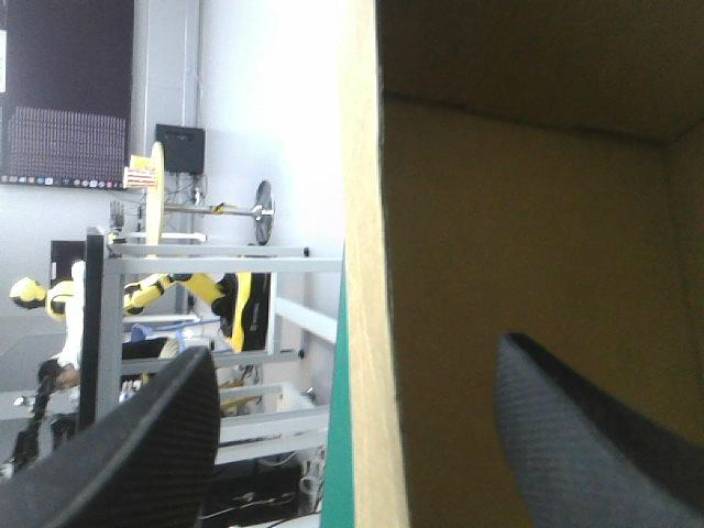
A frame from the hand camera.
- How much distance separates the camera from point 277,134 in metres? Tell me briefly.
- Around 3.56 m.
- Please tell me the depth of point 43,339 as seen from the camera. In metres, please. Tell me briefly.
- 4.73 m.
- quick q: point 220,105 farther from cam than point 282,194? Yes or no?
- yes
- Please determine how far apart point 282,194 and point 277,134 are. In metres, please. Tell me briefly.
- Roughly 0.41 m in a straight line.
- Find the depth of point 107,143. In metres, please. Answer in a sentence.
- It's roughly 5.39 m from the lens.
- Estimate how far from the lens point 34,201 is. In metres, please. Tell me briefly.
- Looks like 5.09 m.
